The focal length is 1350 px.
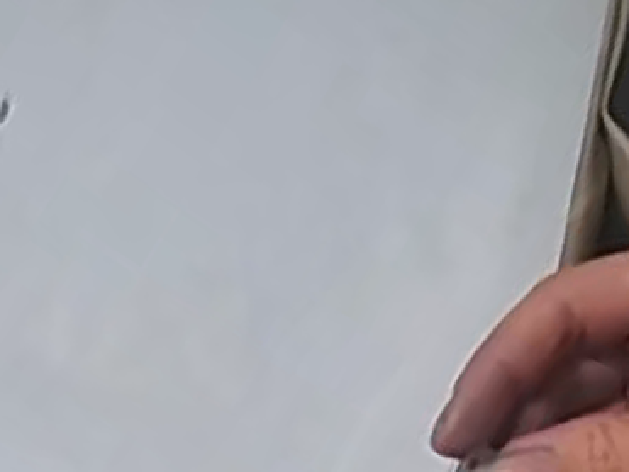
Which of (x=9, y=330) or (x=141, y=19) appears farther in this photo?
(x=141, y=19)

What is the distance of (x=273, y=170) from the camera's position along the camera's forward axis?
499mm

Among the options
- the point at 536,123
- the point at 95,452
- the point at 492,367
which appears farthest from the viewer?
the point at 536,123

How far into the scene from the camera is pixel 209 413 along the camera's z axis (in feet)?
1.467

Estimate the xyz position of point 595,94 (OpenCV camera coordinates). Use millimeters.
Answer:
(107, -54, 508)

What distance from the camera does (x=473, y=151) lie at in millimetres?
495

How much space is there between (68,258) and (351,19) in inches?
5.55

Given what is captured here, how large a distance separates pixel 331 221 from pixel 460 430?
20.4 cm

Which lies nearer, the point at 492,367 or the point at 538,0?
the point at 492,367

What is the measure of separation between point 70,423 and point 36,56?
0.495 ft

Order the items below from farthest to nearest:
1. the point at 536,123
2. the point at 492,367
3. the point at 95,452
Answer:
the point at 536,123 > the point at 95,452 > the point at 492,367

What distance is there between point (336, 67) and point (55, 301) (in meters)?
0.136

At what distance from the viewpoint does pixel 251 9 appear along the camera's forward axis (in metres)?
0.525

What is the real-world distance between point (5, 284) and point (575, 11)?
0.776ft

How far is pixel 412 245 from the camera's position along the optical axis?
47.8 cm

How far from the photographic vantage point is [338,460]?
0.434 m

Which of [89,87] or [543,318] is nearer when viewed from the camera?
[543,318]

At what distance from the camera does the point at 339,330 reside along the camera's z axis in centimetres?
46.2

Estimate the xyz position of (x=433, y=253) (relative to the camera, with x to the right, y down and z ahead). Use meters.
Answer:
(0.042, 0.006, 0.475)

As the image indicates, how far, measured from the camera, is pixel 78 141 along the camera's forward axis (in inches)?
19.97

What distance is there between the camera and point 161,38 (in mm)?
525

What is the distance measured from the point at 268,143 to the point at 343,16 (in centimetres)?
6.1

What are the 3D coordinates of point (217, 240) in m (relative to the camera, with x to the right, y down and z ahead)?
(-0.034, 0.002, 0.486)
